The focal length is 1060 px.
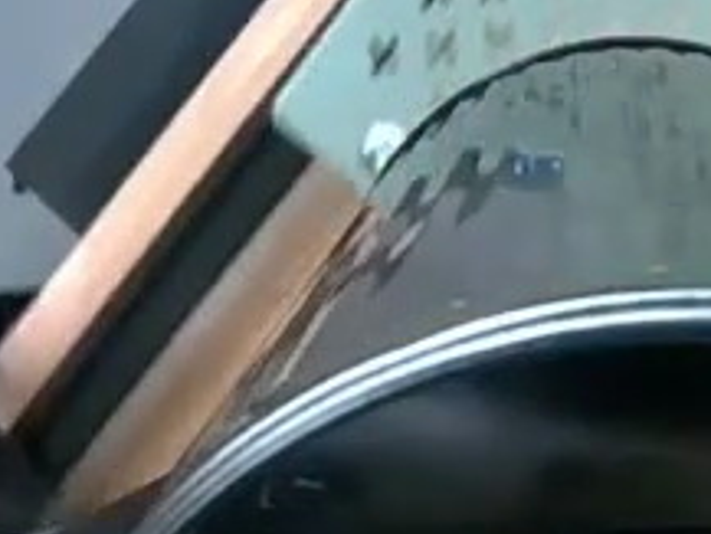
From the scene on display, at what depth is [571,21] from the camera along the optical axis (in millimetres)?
204

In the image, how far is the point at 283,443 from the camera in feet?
0.207

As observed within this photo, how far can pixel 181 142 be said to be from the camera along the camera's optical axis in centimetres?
35.8

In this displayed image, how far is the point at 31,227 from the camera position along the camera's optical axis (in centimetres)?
128.1

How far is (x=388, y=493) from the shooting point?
6.9cm

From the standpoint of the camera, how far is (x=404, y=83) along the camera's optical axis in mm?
214

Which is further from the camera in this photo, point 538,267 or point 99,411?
point 99,411

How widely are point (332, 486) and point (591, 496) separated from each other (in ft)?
0.055

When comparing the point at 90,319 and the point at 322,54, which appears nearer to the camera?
the point at 322,54

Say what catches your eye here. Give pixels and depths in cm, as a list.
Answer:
- silver cup (634, 522): 6.7 cm

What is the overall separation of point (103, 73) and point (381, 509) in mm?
749

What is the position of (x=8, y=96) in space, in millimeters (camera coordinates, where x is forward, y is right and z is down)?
(1285, -379, -188)

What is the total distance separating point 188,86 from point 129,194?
39.8 centimetres

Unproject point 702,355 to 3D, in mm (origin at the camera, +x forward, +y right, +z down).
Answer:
(63, 21, 5)

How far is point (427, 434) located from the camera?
6.7 centimetres

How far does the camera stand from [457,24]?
210mm
